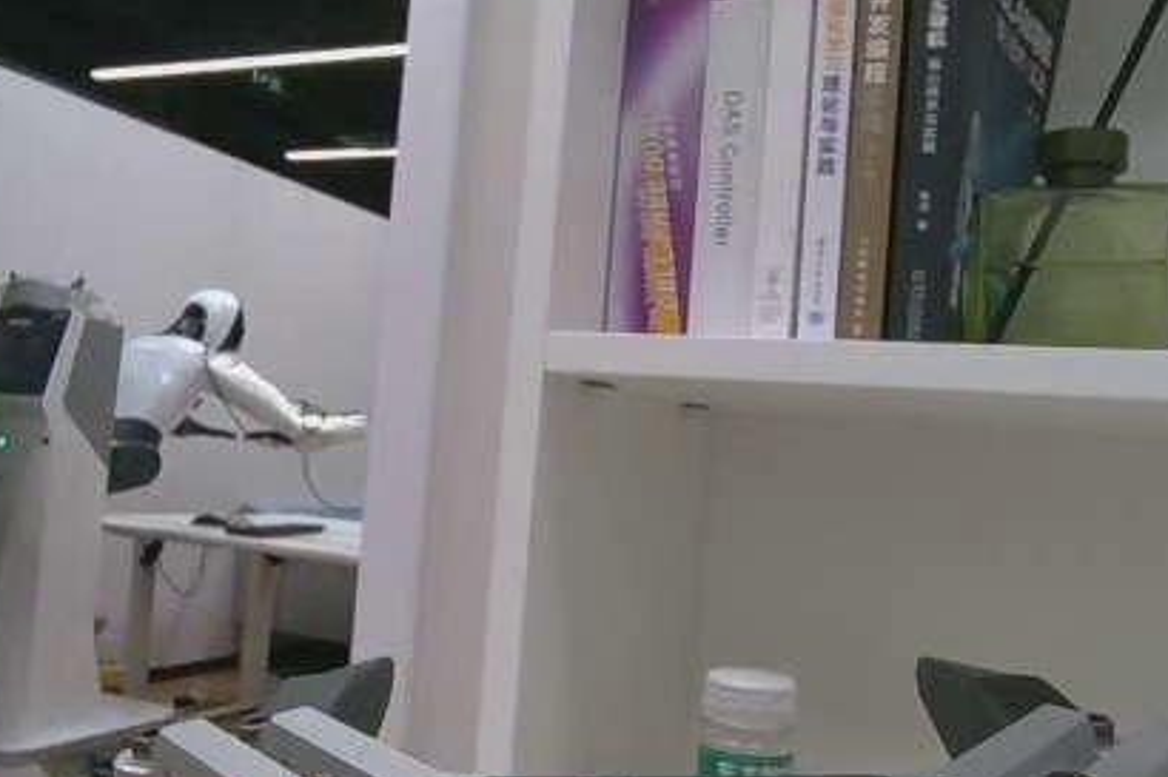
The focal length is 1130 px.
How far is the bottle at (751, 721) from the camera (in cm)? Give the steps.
True span ≈ 3.8 cm
Opposite edges: (702, 721), (793, 721)
Span in the image = 793 − 702 = 91 px
Depth = focal length × true span / span in the image = 1130 × 3.8 / 91 = 47.2 cm
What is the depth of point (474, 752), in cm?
77.3
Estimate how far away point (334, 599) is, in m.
4.372
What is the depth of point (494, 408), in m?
0.782
